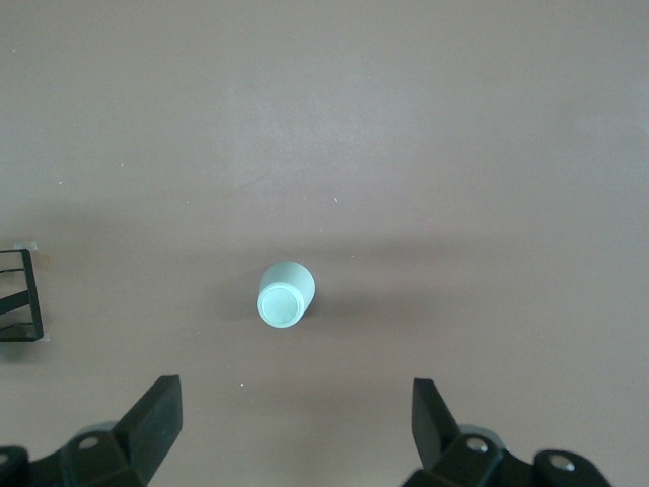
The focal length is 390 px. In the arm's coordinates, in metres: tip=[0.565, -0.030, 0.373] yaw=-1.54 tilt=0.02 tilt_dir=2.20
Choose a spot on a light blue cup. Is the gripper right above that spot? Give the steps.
Light blue cup: pixel (287, 288)
Spot straight below the gripper: (321, 253)
Gap right in the image ≈ -0.039 m
Gap up in the image ≈ -0.029 m
Image right, in the arm's axes = (cos(yaw), sin(yaw)) = (cos(-1.54), sin(-1.54)) = (0.031, -1.000)
Image up, in the arm's axes = (-sin(yaw), cos(yaw)) = (1.000, 0.031)
Move = gap right × image right + gap up × image up = -0.039 × (0.031, -1.000) + (-0.029) × (1.000, 0.031) = (-0.030, 0.038) m
Goal = tip + move = (0.565, -0.030) + (-0.030, 0.038) = (0.535, 0.008) m
Length of the move = √((-0.030)² + 0.038²) = 0.048 m
Lined up (within 0.02 m)? 0.048 ≥ 0.02, so no
